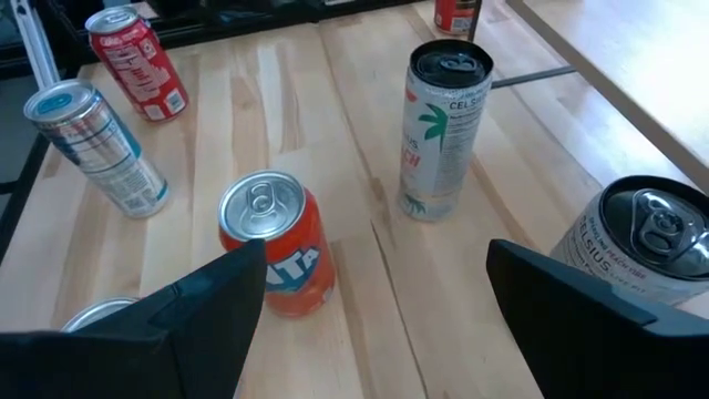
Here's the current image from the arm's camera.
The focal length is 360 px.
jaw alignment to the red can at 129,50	9.9 inches to the left / 2.7 inches up
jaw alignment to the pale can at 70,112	9.0 inches to the left / 0.8 inches up
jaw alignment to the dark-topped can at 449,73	2.1 inches to the right / 1.9 inches up
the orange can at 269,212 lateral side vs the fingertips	Left
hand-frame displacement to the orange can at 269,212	2.4 inches to the left / 1.2 inches down / 4.1 inches forward
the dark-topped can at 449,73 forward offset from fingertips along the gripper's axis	5.9 inches
